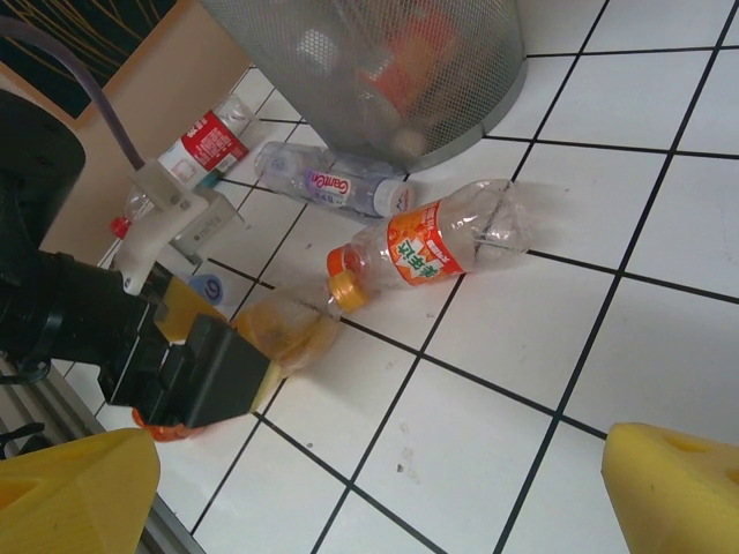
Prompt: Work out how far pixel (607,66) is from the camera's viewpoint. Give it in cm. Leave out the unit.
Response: 37.5

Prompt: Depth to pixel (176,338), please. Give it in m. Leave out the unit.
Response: 0.353

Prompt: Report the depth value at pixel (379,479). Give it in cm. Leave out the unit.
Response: 29.6

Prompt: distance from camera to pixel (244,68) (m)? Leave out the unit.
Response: 0.716

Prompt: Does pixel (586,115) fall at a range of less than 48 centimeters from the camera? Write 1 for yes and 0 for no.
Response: 1

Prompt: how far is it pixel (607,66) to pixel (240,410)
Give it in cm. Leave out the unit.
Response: 38.9

